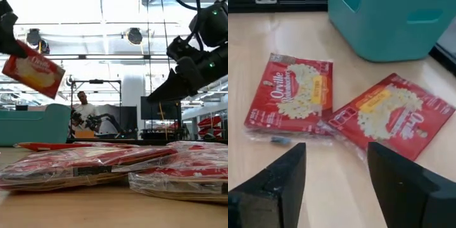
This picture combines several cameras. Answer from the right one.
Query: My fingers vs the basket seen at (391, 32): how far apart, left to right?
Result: Roughly 10.6 cm right for the basket seen at (391, 32).
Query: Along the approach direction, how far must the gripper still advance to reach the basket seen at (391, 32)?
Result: 24.8 cm or so.
